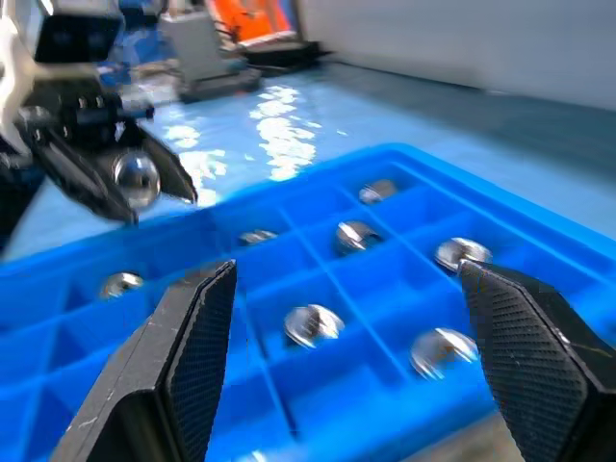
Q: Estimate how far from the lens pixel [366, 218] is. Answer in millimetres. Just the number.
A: 268
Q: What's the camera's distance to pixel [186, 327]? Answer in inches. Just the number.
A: 2.8
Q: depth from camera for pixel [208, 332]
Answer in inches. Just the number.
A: 3.0
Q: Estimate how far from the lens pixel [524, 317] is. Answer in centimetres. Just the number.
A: 7.5
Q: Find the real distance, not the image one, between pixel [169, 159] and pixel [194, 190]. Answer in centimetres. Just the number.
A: 2.5
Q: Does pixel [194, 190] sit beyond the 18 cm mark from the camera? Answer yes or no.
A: yes
